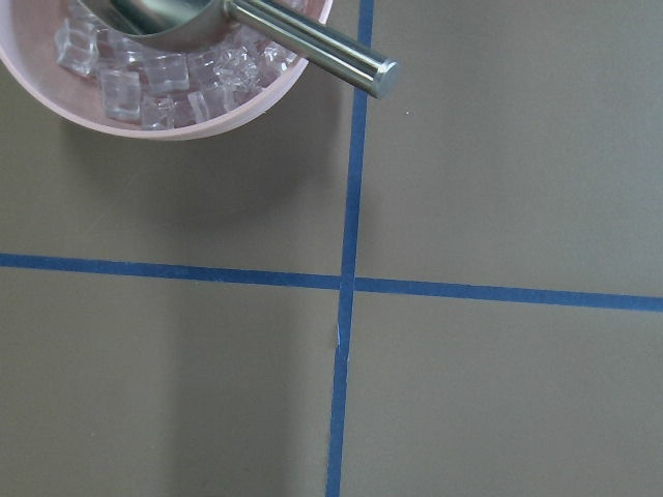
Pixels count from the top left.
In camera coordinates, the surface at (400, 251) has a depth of 0.344 m.
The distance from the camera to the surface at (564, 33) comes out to 0.342 m.
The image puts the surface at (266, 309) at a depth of 0.347 m.
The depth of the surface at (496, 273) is 0.341 m.
